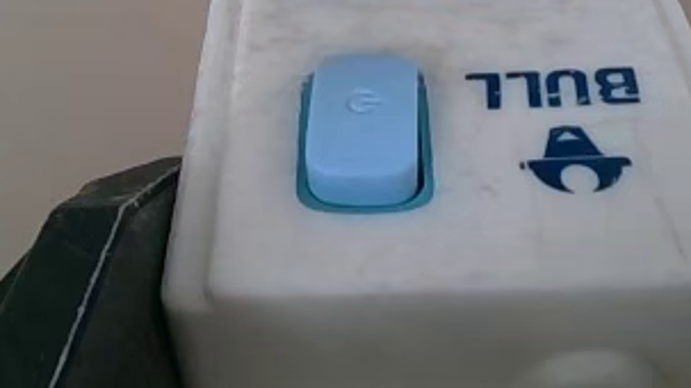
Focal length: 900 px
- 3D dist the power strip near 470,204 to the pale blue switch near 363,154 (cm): 1
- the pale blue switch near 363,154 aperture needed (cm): 1
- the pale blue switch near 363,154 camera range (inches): 3
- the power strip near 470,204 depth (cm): 8
